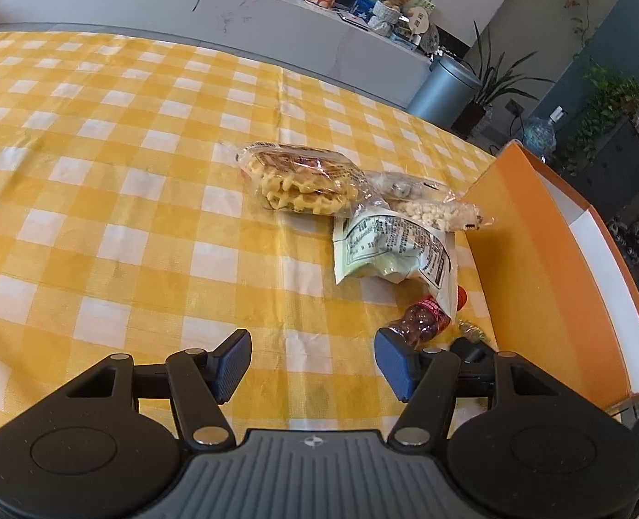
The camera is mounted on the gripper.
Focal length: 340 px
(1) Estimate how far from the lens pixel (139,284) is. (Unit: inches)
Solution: 7.2 inches
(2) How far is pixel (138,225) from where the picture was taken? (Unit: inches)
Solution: 8.0 inches
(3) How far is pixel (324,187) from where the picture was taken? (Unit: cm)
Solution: 24.8 centimeters
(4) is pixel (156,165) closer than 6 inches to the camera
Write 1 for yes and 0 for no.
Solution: 0
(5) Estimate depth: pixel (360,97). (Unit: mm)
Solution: 476 millimeters
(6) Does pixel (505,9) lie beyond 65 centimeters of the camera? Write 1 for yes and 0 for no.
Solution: 1
